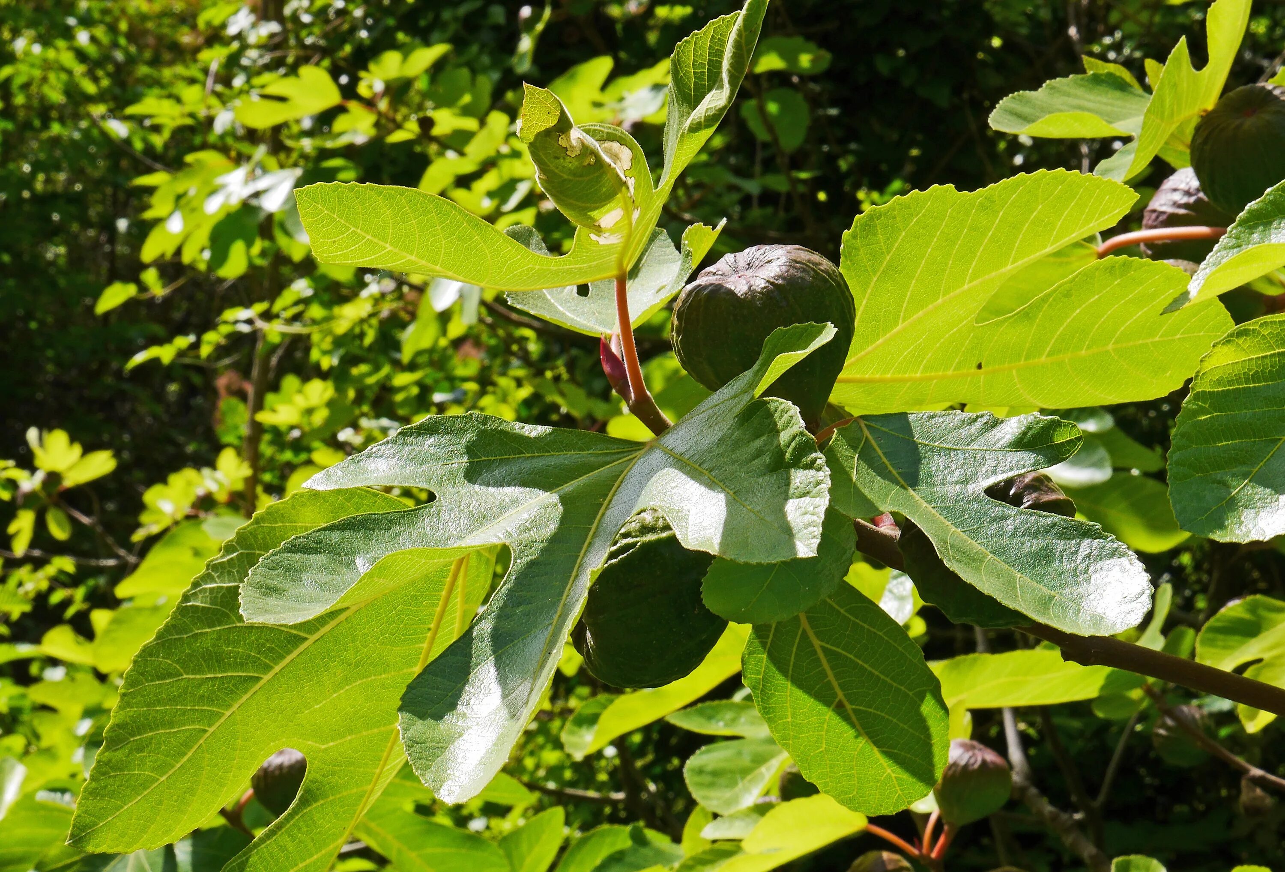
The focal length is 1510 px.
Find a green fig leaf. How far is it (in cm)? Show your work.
Position in the image: (550, 540)
Edges: (252, 618), (802, 427)
Span in pixels = sqrt((802 - 252)^2 + (618 - 427)^2) = 582 px
Real span ≈ 13.1 cm
Distance from the camera = focal length * real span / span in pixels = 1510 * 13.1 / 582 = 34.0 cm
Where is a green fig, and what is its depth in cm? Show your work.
Position in the image: (758, 311)
Edges: (673, 315), (855, 324)
Span in pixels = sqrt((855 - 673)^2 + (324 - 315)^2) = 182 px
Real span ≈ 4.5 cm
Distance from the camera = focal length * real span / span in pixels = 1510 * 4.5 / 182 = 37.3 cm
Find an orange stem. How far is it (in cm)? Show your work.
Position in the image: (634, 368)
Edges: (616, 277), (657, 435)
Span in pixels = sqrt((657 - 616)^2 + (435 - 277)^2) = 163 px
Real span ≈ 4.2 cm
Distance from the camera = focal length * real span / span in pixels = 1510 * 4.2 / 163 = 38.9 cm
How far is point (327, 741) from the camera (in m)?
0.40
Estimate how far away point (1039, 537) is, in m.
0.33
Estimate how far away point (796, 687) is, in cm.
40.3
